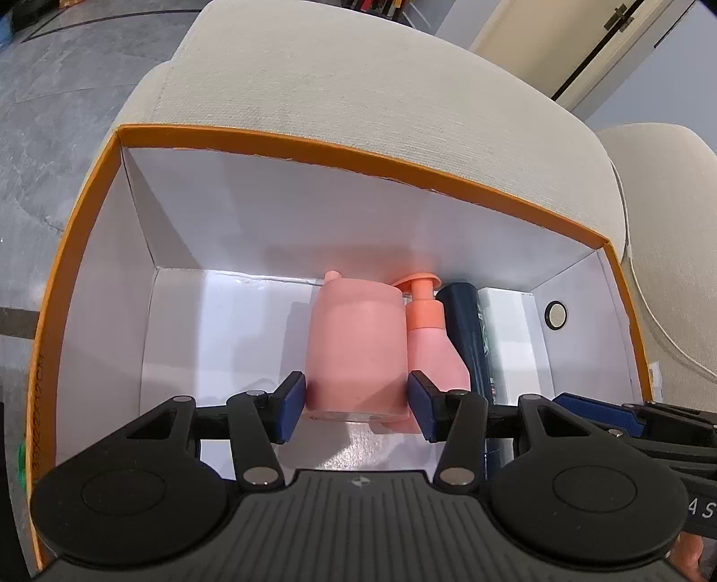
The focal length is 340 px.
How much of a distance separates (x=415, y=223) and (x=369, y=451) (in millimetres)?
134

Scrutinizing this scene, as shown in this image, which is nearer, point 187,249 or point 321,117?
point 187,249

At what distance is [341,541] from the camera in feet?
0.140

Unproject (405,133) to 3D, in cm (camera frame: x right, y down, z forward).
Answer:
(3.9, -13.5, 24.8)

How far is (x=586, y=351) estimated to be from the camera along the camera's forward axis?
202 mm

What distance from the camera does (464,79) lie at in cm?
28.8

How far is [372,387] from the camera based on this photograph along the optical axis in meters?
0.149

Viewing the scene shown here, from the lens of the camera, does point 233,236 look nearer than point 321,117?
Yes

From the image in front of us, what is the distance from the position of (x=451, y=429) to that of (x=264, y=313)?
152 mm

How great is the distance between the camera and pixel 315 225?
166mm

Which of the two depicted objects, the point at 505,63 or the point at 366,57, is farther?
the point at 505,63

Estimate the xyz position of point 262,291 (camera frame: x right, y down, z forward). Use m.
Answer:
(-0.062, -0.004, 0.208)

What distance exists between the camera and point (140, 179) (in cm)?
12.0

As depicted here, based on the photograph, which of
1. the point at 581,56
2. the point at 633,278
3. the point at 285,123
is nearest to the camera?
the point at 285,123

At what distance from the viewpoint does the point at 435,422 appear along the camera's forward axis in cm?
10.1

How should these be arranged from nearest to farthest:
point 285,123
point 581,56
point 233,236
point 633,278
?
point 233,236 → point 285,123 → point 633,278 → point 581,56

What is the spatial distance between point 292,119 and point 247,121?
0.108 feet

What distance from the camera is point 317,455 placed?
17.5cm

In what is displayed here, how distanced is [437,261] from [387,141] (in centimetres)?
11.0

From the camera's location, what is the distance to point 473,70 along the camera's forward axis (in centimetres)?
29.7

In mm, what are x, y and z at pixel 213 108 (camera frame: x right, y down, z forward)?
(-105, -138, 196)

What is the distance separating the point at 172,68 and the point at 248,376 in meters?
0.250

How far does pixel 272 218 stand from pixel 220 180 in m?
0.035
